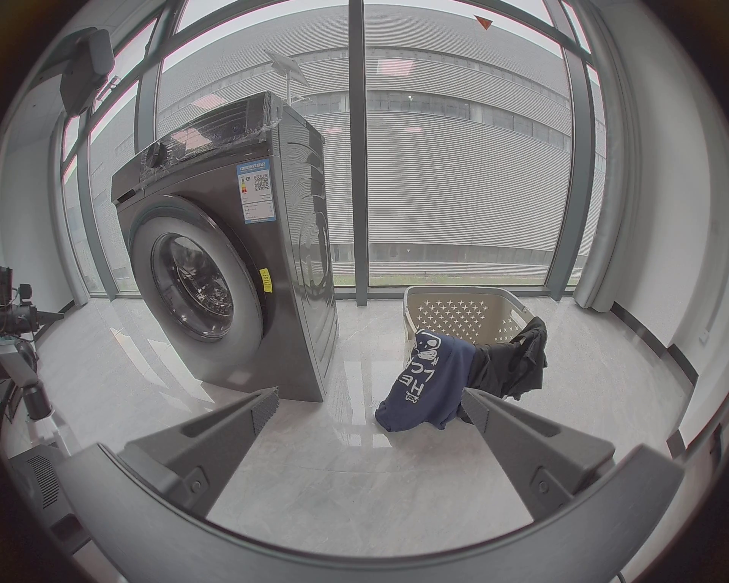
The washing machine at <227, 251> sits 31.4cm from the camera.
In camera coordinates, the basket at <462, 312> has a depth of 65.5cm.
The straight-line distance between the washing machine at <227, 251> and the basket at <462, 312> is 70.2cm.
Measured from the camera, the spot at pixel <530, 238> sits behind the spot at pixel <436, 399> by 65.8cm.
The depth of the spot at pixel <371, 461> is 45.5cm.
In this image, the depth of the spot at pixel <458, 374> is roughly 39.9cm.
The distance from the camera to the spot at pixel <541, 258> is 116.5cm.
